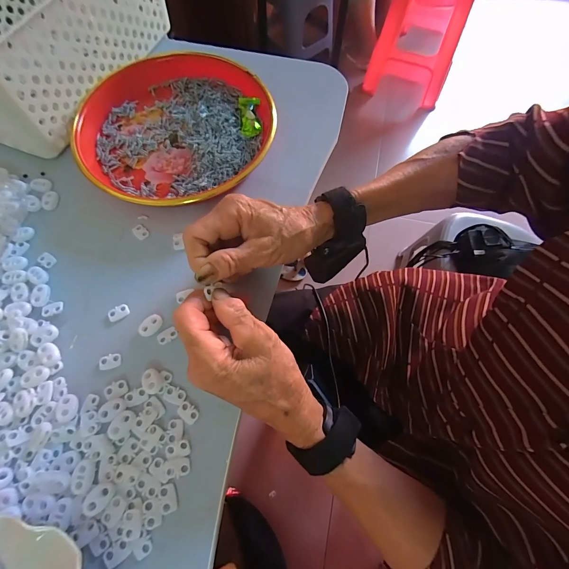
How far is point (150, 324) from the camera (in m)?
0.269
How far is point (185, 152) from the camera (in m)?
0.324
